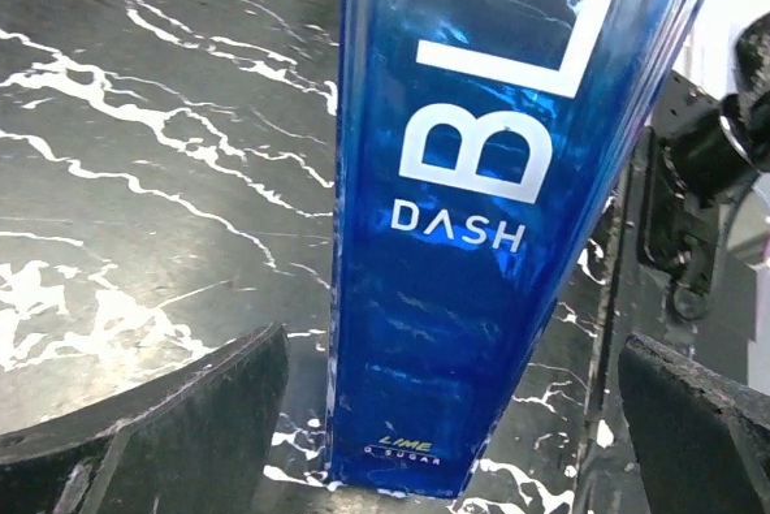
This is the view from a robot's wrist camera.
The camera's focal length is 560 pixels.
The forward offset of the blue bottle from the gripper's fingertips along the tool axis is 1 cm.
